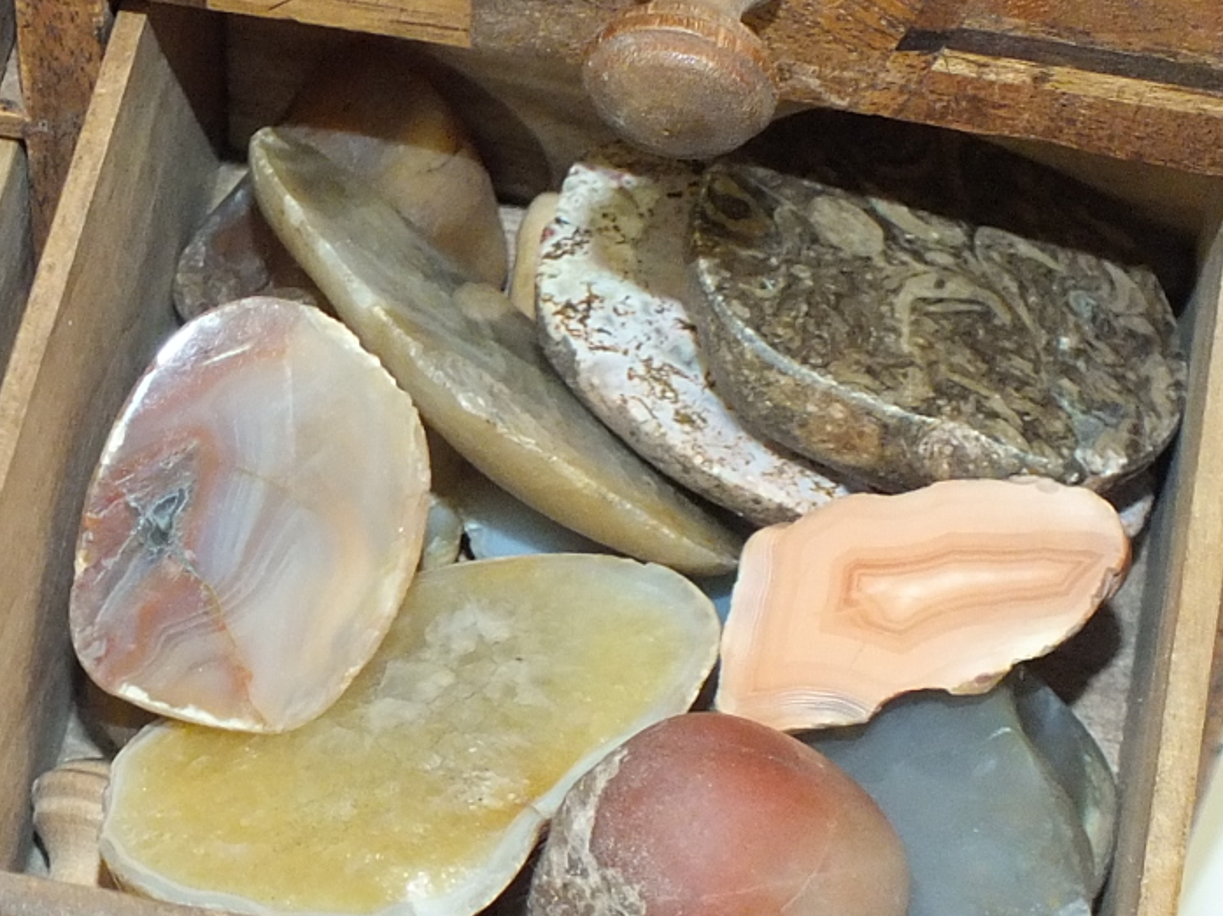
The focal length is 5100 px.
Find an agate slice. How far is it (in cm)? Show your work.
Pixel: (416, 750)
Edge pixels: (134, 885), (705, 603)
Apparent size = sqrt((705 - 134)**2 + (885 - 603)**2) = 637 px
Physical size ~ 6.4 cm
Distance from the camera = focal length * physical size / apparent size = 5100 * 6.4 / 637 = 51.2 cm
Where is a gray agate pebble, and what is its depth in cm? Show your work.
Pixel: (931, 309)
Edge pixels: (694, 235), (1180, 387)
Apparent size = sqrt((1180 - 694)**2 + (387 - 235)**2) = 509 px
Physical size ~ 5.2 cm
Distance from the camera = focal length * physical size / apparent size = 5100 * 5.2 / 509 = 52.1 cm
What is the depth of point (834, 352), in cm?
51.9
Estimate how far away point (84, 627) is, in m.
0.513
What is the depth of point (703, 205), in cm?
53.3
